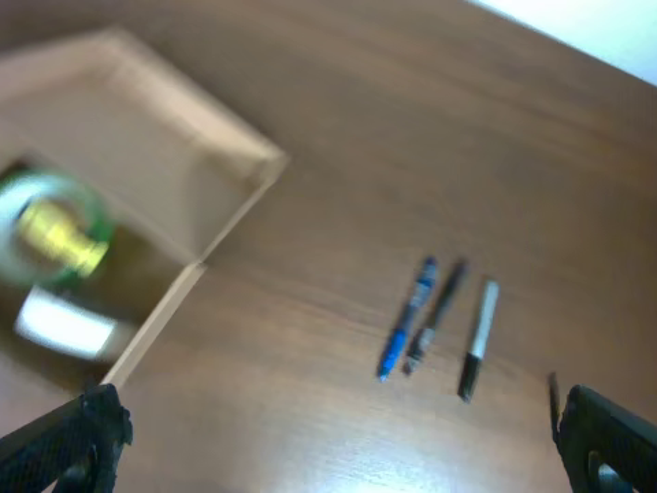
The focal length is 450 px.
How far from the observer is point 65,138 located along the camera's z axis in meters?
0.35

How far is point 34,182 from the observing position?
38.5 centimetres

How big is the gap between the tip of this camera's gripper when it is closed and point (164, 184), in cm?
33.0

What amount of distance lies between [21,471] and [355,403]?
1.389ft

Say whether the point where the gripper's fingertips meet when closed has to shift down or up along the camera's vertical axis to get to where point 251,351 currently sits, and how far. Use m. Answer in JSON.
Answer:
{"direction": "down", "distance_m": 0.070}

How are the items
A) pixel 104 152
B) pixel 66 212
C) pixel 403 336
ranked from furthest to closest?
pixel 403 336, pixel 66 212, pixel 104 152

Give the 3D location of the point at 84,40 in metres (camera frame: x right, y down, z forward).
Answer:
(-0.215, -0.181, 0.395)

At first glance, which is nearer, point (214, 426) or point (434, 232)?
point (214, 426)

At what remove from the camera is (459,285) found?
19.51 inches

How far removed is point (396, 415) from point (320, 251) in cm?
19.2

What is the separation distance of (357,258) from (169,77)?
25.6 cm

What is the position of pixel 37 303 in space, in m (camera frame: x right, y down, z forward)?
(-0.218, 0.043, 0.339)

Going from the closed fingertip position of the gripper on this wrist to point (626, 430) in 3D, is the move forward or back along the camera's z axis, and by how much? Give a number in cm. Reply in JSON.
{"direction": "back", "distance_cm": 2.3}

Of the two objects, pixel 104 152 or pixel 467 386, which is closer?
pixel 104 152

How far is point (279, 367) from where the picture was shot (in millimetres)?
452

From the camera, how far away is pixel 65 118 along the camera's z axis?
1.203ft

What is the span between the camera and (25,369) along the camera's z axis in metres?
0.32

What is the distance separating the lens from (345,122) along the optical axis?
490 millimetres

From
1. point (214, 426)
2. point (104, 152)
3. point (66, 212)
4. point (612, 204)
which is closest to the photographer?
point (104, 152)

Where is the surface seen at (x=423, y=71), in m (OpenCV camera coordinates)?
(0.112, -0.204, 0.515)

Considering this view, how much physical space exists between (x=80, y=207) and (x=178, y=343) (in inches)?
6.04

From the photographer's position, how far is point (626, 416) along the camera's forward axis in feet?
0.25

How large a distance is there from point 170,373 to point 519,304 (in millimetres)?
387

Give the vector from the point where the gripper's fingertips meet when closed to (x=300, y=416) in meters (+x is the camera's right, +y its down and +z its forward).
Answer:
(-0.031, 0.138, 0.356)

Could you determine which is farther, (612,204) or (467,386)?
(612,204)

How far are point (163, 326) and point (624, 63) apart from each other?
637 mm

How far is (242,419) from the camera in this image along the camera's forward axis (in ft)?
1.44
